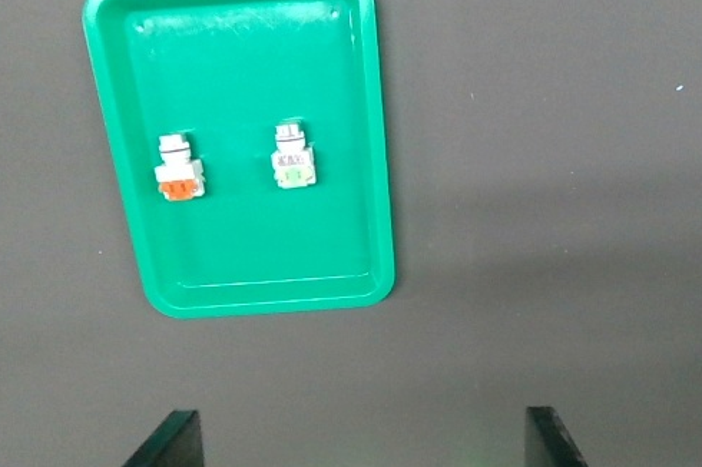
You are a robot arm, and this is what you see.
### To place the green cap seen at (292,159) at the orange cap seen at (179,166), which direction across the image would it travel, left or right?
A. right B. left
B. left

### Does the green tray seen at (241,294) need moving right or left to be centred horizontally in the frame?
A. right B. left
A. right

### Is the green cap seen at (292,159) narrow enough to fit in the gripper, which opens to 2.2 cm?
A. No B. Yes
A. No

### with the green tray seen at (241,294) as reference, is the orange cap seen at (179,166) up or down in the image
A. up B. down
A. up

